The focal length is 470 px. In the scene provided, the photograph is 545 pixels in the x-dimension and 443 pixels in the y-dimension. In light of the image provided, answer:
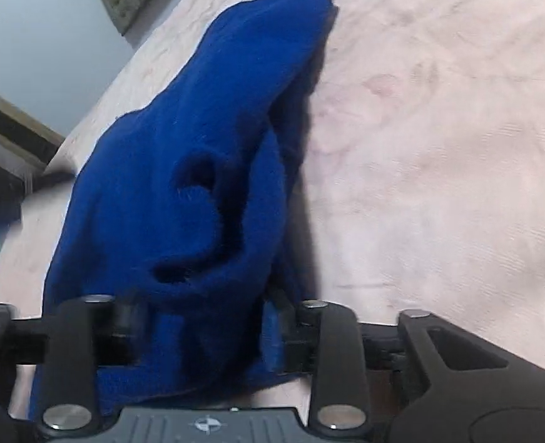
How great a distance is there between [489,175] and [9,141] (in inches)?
59.80

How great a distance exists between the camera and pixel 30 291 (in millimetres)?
490

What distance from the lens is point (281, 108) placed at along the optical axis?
0.21 m

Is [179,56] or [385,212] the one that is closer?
[385,212]

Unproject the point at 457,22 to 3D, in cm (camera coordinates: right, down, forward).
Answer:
(7.5, -7.5, 16.1)

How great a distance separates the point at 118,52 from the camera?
147.8 centimetres

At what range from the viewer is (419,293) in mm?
125

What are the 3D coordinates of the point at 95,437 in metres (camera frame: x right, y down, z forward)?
(-0.022, 0.029, 0.054)

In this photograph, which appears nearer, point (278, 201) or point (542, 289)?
point (542, 289)

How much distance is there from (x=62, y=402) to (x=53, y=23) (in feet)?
5.38

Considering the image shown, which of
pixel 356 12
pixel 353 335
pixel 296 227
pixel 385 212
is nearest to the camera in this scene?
pixel 353 335

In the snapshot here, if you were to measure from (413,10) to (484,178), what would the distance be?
0.340 feet

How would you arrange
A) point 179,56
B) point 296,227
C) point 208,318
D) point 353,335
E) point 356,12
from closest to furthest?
point 353,335
point 208,318
point 296,227
point 356,12
point 179,56

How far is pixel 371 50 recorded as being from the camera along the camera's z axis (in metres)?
0.20

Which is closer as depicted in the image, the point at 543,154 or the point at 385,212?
the point at 543,154

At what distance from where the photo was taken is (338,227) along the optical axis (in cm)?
16.5

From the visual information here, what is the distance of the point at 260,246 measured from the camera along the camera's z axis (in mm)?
138

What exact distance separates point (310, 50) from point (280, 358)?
164 millimetres

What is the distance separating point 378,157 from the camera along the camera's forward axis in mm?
165

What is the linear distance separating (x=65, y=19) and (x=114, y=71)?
263mm

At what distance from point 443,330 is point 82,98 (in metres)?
1.69

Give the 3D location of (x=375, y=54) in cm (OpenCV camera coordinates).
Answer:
(4.8, -7.3, 19.7)

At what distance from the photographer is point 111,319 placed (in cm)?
9.4
